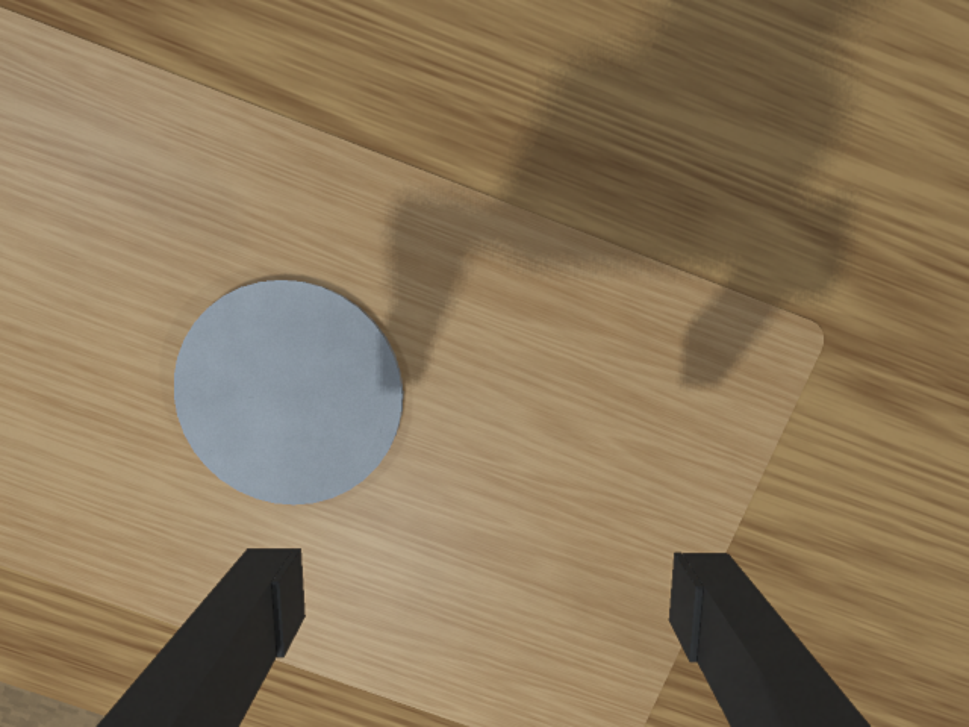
axial distance tip to the coaster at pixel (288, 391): 80 mm.
finger-to-spot at pixel (665, 352) gap: 120 mm.
forward reach from the jaw tips to the spot at pixel (109, 446): 84 mm.
